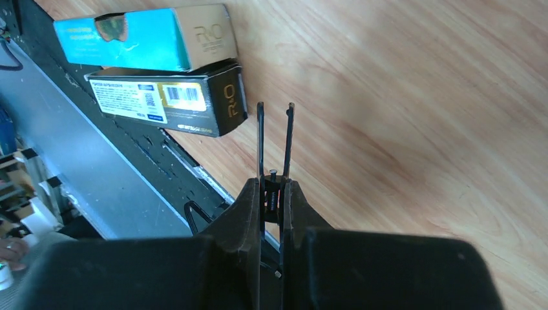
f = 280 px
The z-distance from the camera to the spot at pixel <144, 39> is 20 centimetres.
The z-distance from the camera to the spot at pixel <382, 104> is 17 centimetres.
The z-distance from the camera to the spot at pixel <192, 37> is 18 centimetres.
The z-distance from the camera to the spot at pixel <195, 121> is 22 centimetres.
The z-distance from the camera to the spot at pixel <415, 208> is 19 centimetres.
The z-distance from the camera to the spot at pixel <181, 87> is 21 centimetres.
